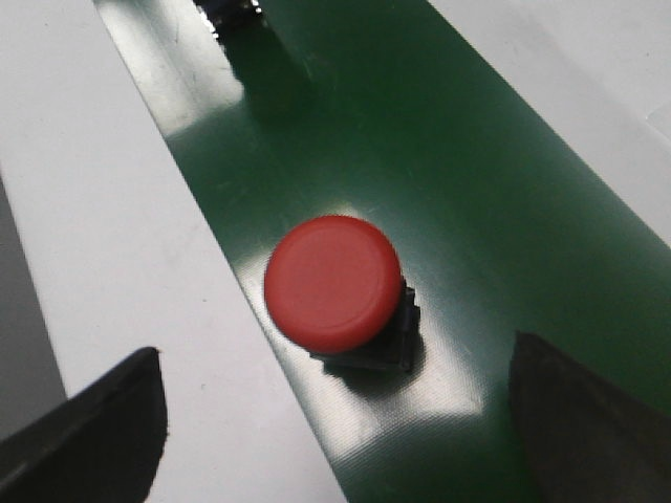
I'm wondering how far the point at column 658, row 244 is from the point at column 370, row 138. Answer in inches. 4.8 in.
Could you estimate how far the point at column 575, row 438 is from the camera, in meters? 0.089 m.
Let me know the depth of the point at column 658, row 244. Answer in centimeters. 19.2 cm.
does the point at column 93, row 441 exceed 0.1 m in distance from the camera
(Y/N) N.
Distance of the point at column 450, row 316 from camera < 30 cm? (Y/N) Y.
